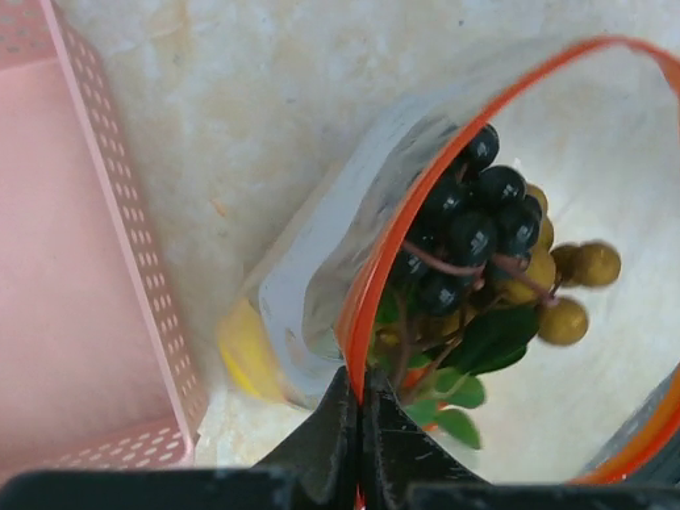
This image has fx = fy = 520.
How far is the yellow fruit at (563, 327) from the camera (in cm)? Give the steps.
Real size ≈ 1.9 cm
Edge pixels: (563, 297), (563, 345)
Size in the image = 345 - 297 = 48 px
Depth = focal length · real size / size in the image = 520 · 1.9 / 48 = 20.6 cm
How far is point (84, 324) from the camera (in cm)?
37.2
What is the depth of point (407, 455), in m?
0.085
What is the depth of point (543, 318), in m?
0.204
